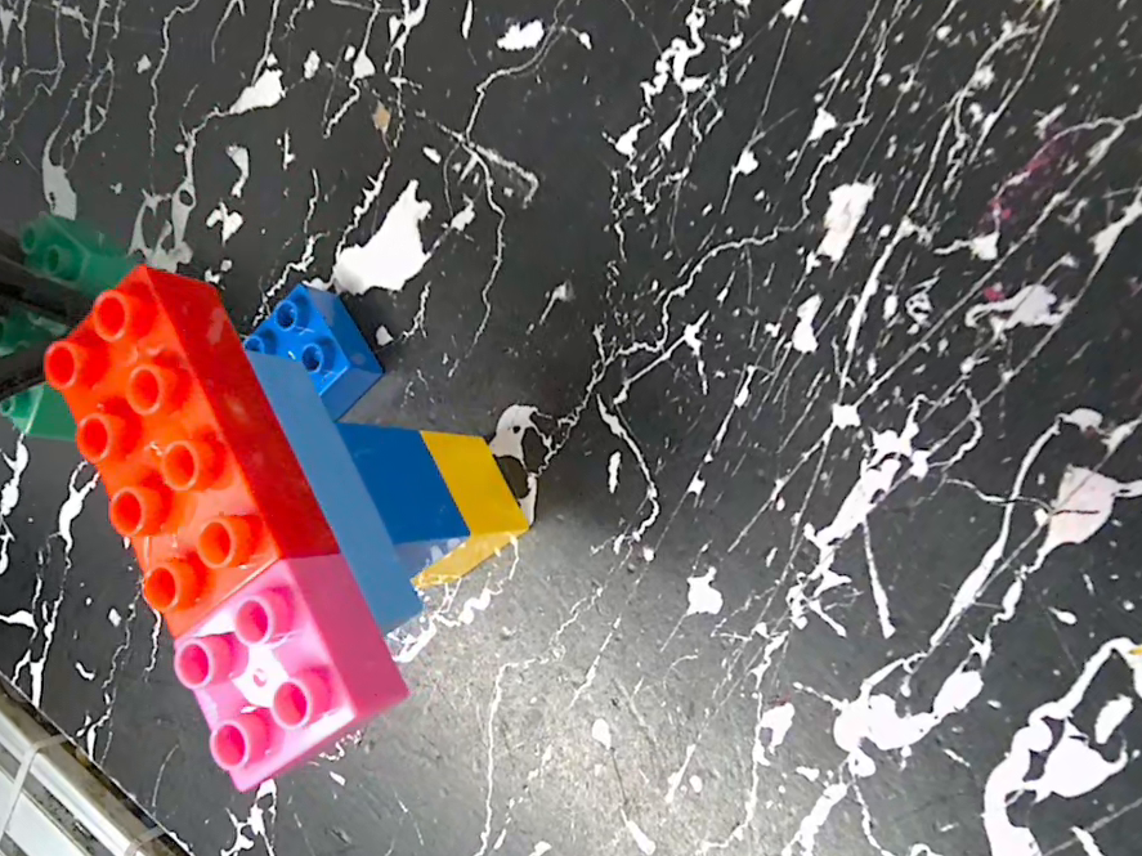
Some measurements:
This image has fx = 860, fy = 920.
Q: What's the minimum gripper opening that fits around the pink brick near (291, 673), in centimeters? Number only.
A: 3.7
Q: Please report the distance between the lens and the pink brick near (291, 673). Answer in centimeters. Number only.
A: 16.1
